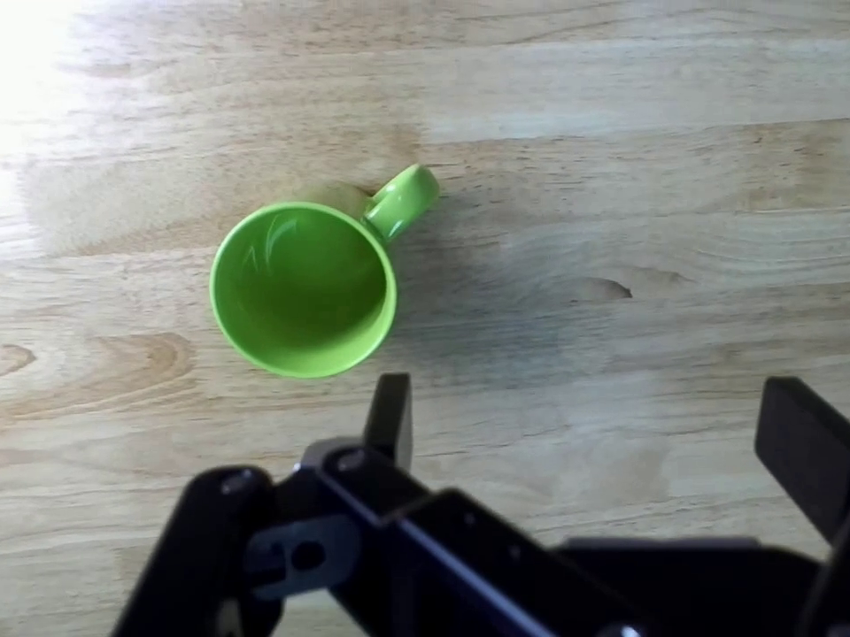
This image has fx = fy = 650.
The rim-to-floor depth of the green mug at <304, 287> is 9 cm.
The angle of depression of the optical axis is 71 deg.
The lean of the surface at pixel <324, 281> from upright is 84 deg.
